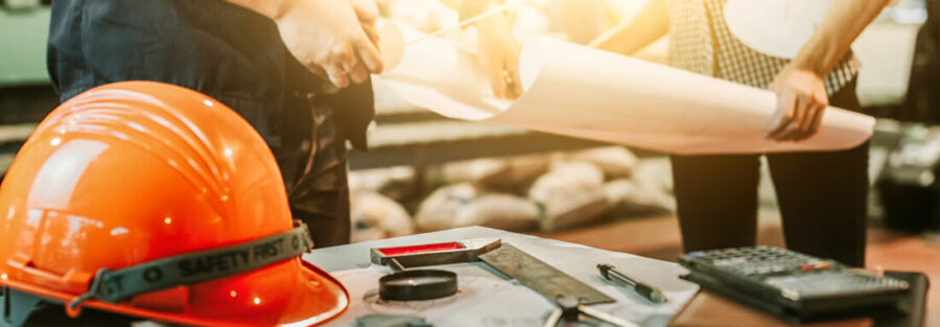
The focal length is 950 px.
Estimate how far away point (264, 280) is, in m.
0.860
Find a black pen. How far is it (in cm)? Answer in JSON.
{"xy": [632, 283], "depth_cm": 89.2}
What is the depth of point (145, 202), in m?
0.804
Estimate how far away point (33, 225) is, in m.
0.828
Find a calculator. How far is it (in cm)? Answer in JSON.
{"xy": [792, 282], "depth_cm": 78.5}
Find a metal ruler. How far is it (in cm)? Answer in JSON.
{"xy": [499, 262], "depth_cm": 98.8}
